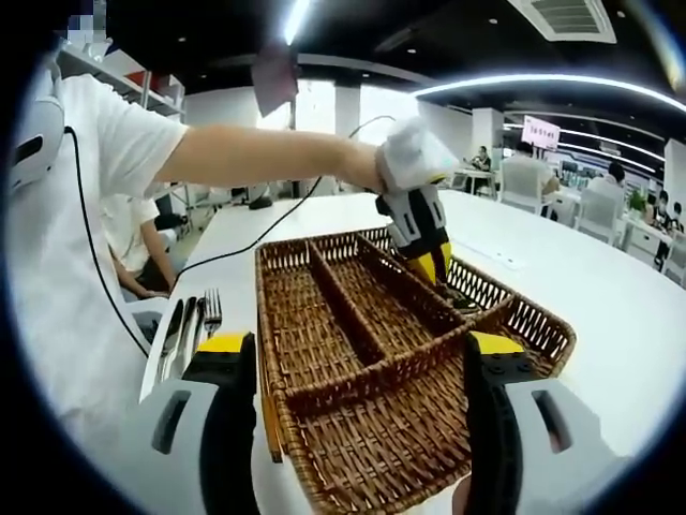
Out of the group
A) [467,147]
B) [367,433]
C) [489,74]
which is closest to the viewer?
[367,433]

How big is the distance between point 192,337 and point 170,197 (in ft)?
11.37

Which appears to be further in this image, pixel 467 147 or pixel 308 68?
pixel 467 147

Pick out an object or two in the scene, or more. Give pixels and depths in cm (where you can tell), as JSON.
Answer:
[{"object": "table", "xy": [600, 311]}, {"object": "basket", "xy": [322, 322], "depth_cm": 24.6}, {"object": "dark cable", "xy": [258, 240]}, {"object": "fork", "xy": [210, 311], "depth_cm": 25.0}]

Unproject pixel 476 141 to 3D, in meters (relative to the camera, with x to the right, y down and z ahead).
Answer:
(3.013, -2.476, 4.623)

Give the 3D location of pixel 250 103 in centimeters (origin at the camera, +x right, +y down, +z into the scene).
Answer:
(-179.0, -238.4, 310.1)

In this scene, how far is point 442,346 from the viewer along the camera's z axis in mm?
165

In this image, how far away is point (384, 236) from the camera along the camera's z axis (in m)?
0.40

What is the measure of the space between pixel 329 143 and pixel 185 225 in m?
3.38

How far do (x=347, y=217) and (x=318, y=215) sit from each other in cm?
9.0

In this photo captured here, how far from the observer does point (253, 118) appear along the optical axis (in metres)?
3.22

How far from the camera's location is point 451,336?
166 mm

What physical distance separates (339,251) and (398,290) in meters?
0.14

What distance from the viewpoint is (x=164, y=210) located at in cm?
228.3

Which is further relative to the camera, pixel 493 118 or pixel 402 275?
pixel 493 118

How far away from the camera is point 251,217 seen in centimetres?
67.4

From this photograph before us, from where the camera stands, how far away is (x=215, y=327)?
0.23 meters

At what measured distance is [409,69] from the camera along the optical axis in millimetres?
3244
